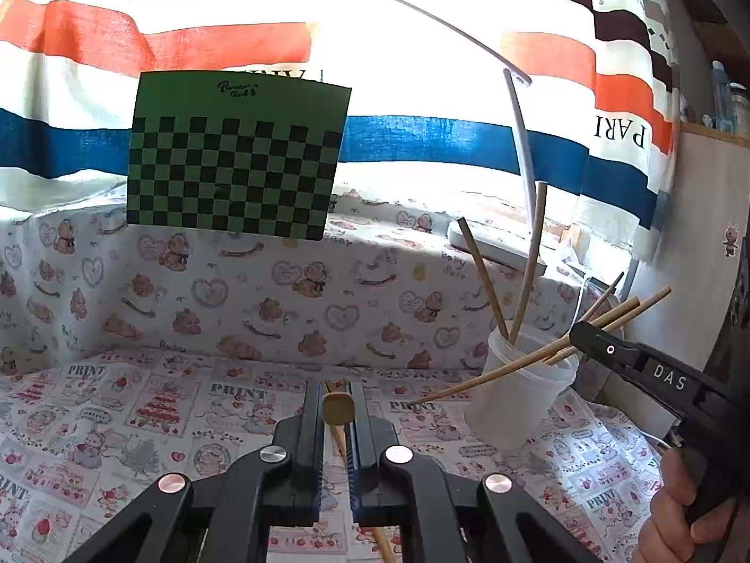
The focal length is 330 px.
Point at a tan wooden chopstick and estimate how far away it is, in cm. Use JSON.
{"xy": [338, 410], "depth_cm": 9.6}
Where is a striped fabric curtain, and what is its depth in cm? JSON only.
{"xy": [246, 48], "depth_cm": 26.2}
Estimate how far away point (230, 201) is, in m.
0.244
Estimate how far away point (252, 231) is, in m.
0.260
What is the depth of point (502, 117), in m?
0.332
